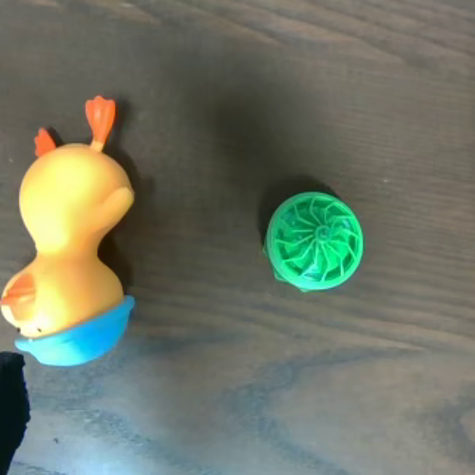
Q1. Given that the green ball won't move, must the yellow duck go left or right to reach it?
A1. Right

Q2. Moving the green ball toward the yellow duck: up or down, as seen in the picture?
A2. Down

